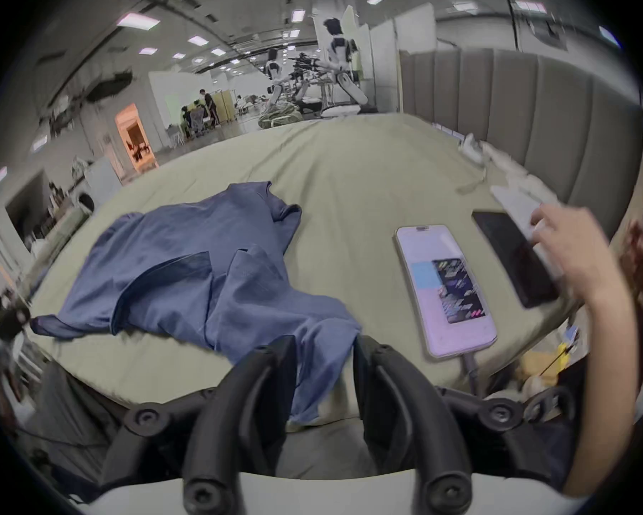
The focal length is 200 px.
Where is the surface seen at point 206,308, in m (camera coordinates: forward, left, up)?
(0.179, 0.115, -0.051)

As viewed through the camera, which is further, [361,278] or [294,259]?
[294,259]

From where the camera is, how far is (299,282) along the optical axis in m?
0.203

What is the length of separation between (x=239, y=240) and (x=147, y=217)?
0.249 meters

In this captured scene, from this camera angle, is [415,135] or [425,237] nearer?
[425,237]

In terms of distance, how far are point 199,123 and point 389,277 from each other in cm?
787.4

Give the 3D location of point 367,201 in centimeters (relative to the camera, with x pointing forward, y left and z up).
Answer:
(28.7, -6.8, 8.3)

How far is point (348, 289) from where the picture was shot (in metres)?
0.191

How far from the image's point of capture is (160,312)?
0.178 metres

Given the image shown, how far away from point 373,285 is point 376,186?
0.196 meters

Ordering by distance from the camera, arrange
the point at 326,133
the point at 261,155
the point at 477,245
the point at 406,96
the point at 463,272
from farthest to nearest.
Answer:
the point at 406,96, the point at 326,133, the point at 261,155, the point at 477,245, the point at 463,272

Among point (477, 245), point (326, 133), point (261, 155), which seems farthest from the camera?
point (326, 133)

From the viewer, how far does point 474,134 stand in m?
0.461

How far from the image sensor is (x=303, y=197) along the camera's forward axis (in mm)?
312

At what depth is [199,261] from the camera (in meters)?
0.212

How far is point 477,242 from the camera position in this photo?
20.8cm

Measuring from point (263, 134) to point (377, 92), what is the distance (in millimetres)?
3707

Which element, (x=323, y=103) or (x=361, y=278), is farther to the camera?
(x=323, y=103)

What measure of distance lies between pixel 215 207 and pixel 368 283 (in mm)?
255

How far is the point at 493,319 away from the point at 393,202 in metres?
0.207

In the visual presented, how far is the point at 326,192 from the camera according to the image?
1.040ft

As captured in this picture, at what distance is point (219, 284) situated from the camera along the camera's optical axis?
195 millimetres

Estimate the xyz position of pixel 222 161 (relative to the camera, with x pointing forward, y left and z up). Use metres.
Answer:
(0.547, 0.315, 0.302)
